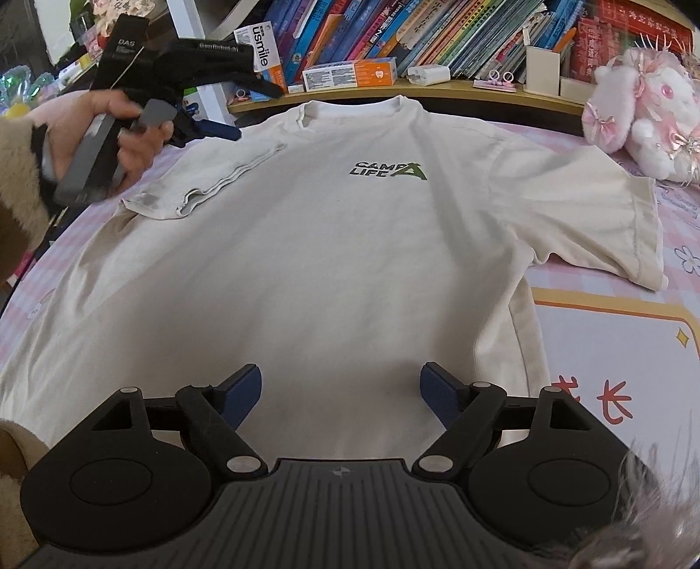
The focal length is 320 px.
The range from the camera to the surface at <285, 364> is 18.1 centimeters.
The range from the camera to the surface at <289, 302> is 21.2 centimeters.
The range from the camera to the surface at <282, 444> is 14.9 centimeters.
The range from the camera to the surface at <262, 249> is 25.7 centimeters.
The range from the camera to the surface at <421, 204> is 25.9 centimeters.
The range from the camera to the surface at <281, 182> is 33.0 centimeters.
